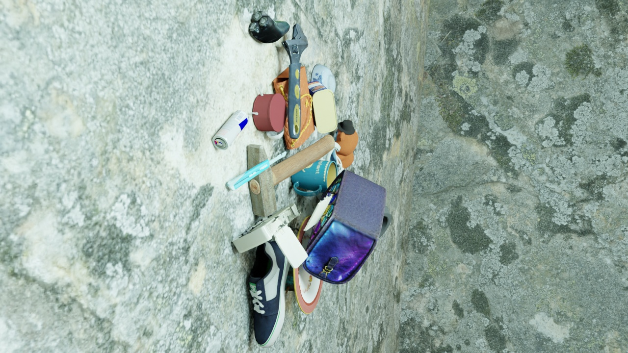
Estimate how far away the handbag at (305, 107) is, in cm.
109.0
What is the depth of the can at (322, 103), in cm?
117.7
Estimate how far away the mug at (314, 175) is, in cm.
115.1
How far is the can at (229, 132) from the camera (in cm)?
85.0
